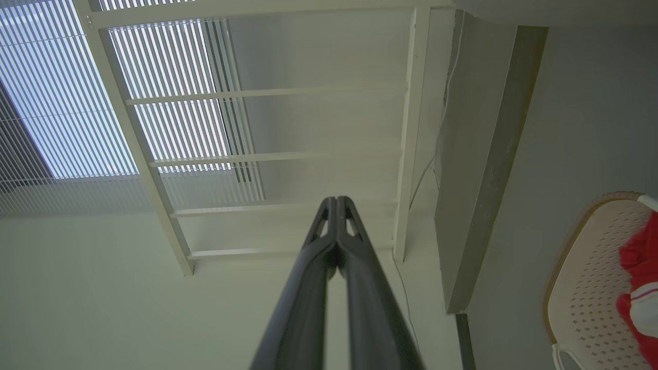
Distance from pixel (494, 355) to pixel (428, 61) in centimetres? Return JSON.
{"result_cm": 95}
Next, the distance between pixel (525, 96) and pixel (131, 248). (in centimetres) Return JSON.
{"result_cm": 145}
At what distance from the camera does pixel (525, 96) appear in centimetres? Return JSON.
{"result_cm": 55}
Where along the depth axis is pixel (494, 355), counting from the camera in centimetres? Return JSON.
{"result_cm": 75}
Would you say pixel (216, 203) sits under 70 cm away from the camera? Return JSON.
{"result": false}
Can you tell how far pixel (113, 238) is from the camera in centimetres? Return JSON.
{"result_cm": 107}
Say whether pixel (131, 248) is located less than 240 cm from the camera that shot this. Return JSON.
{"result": true}
